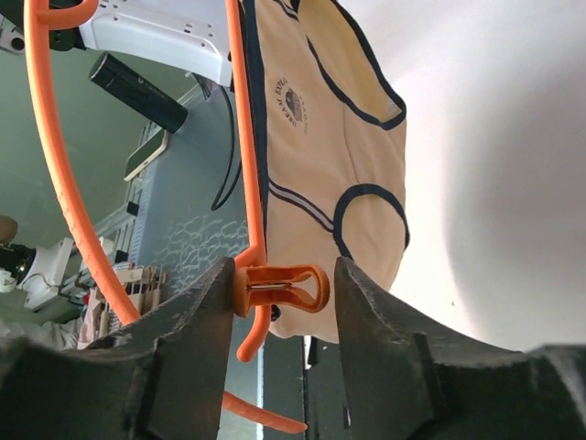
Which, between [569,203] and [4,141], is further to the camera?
[4,141]

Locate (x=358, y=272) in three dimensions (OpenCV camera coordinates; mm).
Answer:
(20, 16, 123)

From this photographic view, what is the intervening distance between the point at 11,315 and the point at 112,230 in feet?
1.31

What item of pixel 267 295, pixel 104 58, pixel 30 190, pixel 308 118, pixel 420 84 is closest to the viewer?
pixel 267 295

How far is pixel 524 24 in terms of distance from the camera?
43.0 centimetres

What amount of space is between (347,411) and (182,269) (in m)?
0.61

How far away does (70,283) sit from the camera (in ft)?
3.00

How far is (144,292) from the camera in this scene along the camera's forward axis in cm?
64.8

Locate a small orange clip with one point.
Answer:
(301, 287)

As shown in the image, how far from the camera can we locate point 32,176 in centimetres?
171.4

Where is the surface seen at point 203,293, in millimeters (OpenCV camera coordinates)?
(-24, 20, 105)

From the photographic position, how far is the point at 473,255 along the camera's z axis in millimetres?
361

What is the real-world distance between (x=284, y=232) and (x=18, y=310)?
1128mm

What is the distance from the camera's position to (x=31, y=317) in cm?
102.7

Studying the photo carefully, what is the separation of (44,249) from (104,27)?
2.289ft

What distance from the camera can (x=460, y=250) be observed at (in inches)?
14.63

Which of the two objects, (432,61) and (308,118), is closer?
(308,118)

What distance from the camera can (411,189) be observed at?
43.6 cm
